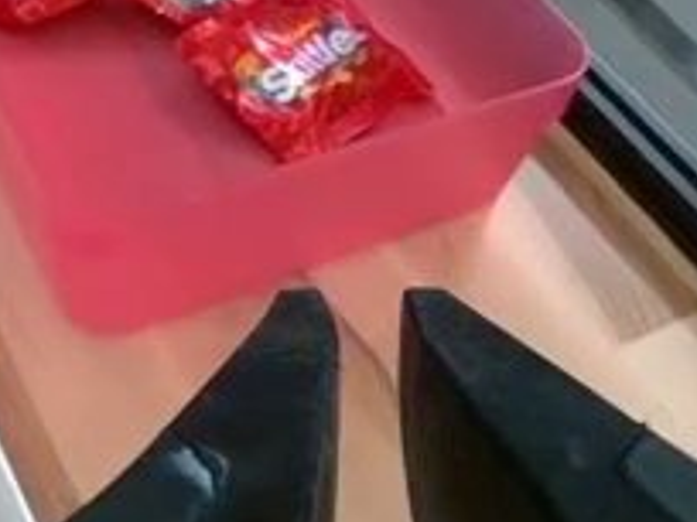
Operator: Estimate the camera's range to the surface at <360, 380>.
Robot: 34.9 centimeters
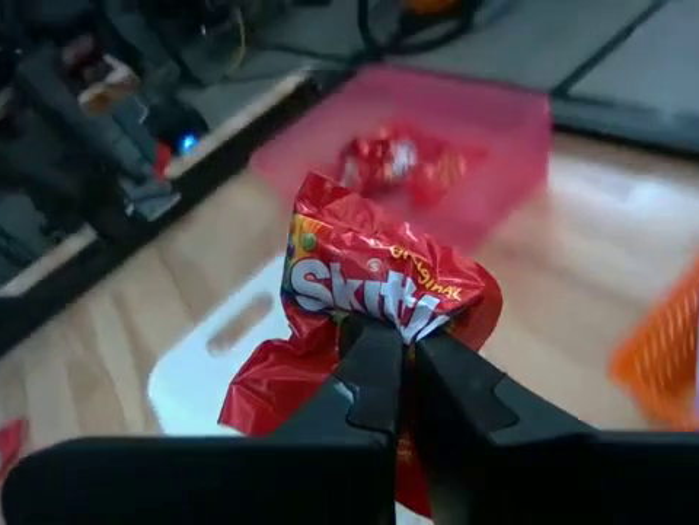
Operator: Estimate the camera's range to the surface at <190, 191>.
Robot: 63.0 centimeters
